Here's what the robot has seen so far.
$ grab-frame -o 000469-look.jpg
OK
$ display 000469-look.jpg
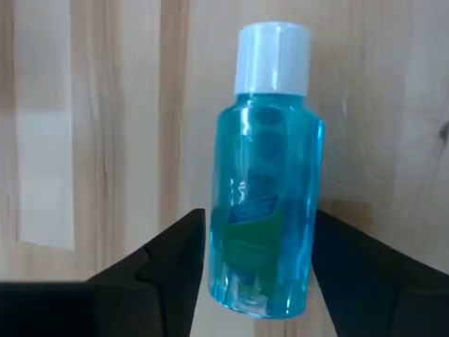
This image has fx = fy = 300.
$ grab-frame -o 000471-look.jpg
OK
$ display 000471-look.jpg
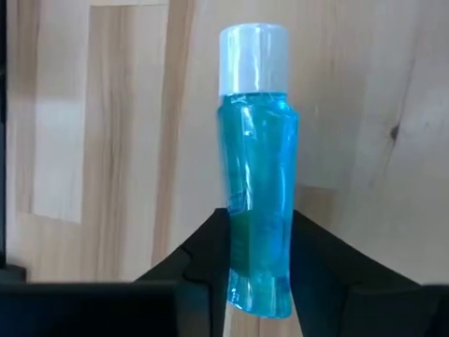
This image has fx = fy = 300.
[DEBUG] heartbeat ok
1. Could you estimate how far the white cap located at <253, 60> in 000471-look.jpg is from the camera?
90 millimetres
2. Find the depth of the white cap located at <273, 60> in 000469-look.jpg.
80 millimetres
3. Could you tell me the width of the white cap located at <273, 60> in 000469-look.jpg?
19 millimetres
